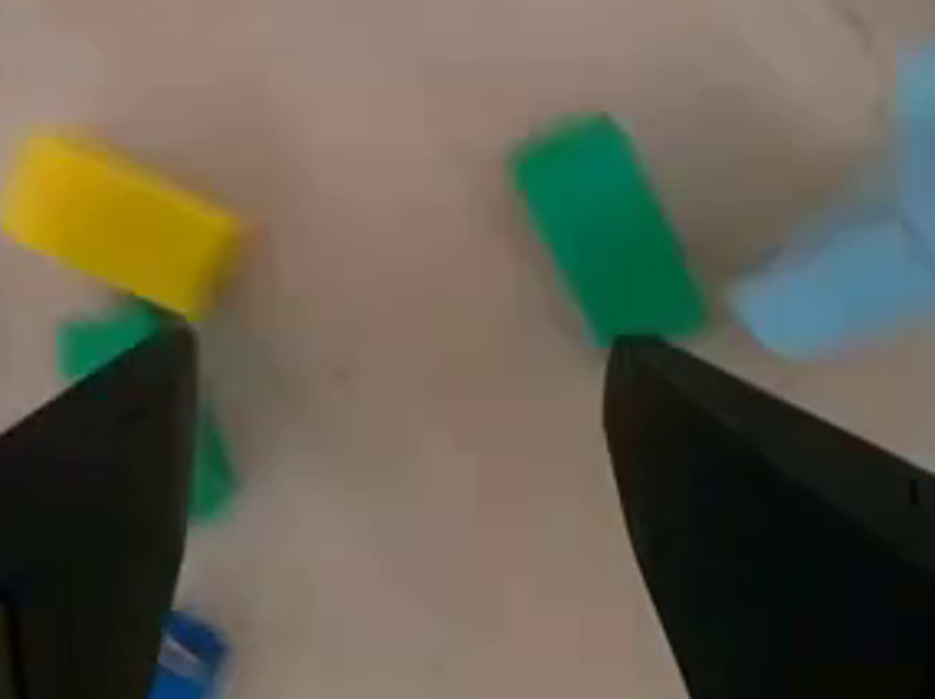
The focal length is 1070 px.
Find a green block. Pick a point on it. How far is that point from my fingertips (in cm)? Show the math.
Where the fingertips would meet: at (417, 386), depth ≈ 10.9 cm
Green block: at (575, 169), depth ≈ 15.8 cm
Forward = object depth - fingertip depth = 15.8 - 10.9 = 4.9 cm
Right of the fingertips ≈ 2.8 cm
Down from the fingertips ≈ -2.4 cm
Total distance = sqrt(forward^2 + right^2 + down^2) = sqrt(4.9^2 + 2.8^2 + (-2.4)^2) = 6.1 cm
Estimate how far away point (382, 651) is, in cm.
18.4
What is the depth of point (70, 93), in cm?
18.9
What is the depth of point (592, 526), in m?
0.179
